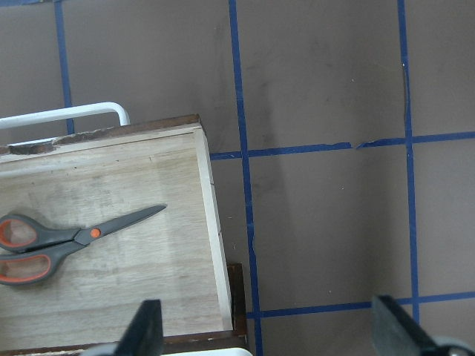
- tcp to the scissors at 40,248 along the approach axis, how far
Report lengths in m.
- 0.215 meters
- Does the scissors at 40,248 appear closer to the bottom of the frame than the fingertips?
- No
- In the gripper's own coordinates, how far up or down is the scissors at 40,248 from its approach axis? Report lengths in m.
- Down 0.039 meters
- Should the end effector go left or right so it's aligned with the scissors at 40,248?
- Left
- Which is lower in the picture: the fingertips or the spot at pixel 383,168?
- The fingertips
